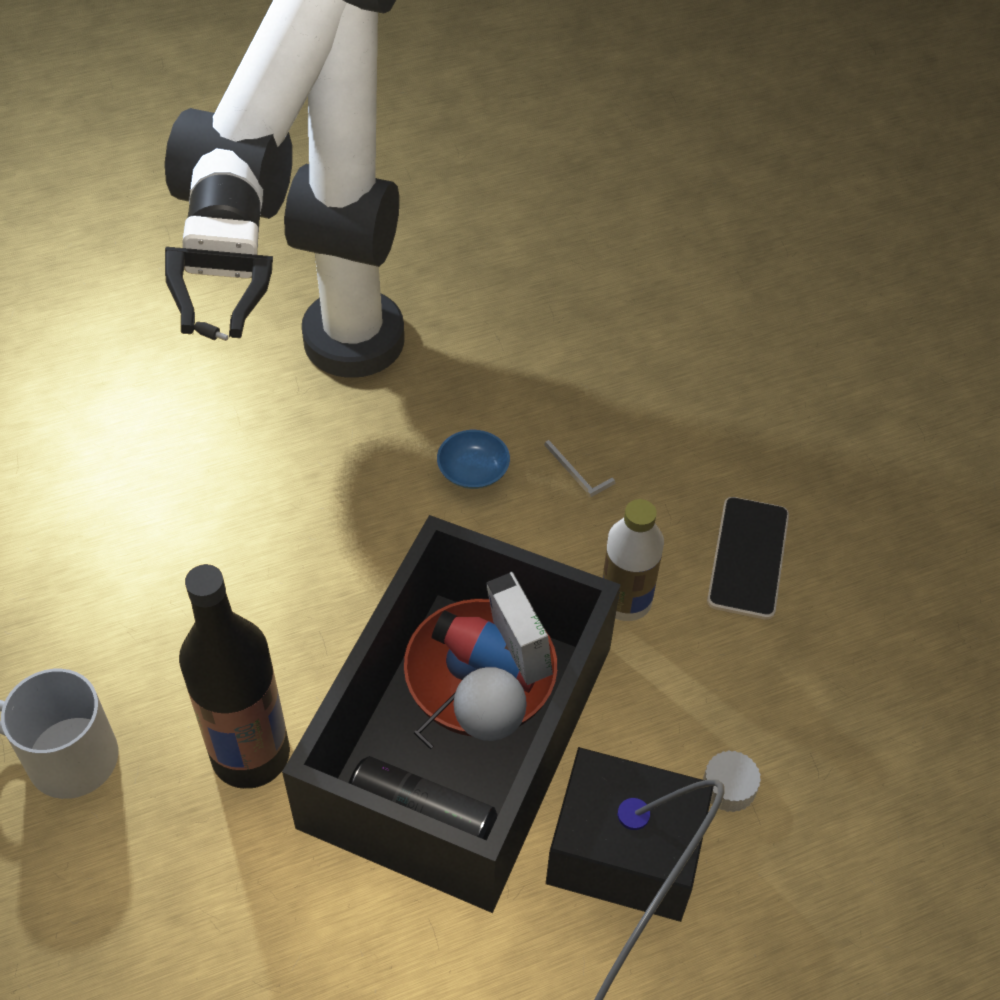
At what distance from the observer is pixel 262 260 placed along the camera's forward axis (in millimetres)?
1302

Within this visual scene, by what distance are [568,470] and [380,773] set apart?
436 millimetres

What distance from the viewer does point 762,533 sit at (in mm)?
1514

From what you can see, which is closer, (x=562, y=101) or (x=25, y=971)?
(x=25, y=971)

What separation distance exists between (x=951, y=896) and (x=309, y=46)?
98.9cm

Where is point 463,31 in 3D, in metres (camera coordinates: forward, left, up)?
(2.048, 0.053, 0.680)

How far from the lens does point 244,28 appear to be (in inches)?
80.37

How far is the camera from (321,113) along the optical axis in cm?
140.7

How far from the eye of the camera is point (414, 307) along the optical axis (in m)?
1.72

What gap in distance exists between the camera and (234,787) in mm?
1336

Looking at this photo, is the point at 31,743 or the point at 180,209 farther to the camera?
the point at 180,209

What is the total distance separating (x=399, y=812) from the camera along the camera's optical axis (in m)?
1.20

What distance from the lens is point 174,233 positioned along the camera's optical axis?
5.852ft

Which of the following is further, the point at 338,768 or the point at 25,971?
the point at 338,768

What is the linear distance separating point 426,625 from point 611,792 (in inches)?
10.03

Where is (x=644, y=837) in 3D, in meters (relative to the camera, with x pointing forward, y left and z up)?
(1.229, -0.126, -0.294)

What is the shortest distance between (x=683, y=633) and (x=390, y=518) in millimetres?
337

